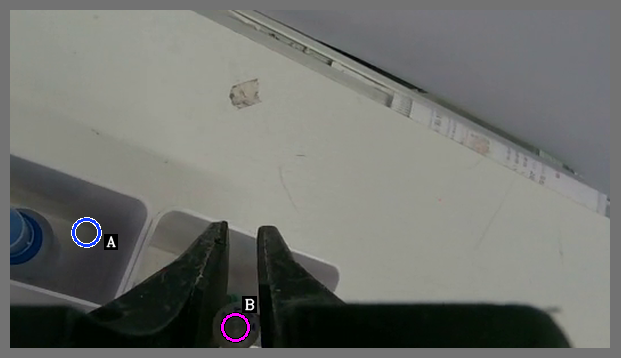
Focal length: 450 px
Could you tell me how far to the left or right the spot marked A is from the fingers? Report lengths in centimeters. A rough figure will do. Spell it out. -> left by eleven centimetres
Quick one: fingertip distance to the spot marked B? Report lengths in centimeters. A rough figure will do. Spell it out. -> five centimetres
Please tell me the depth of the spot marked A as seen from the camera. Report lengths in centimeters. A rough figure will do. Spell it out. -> thirty centimetres
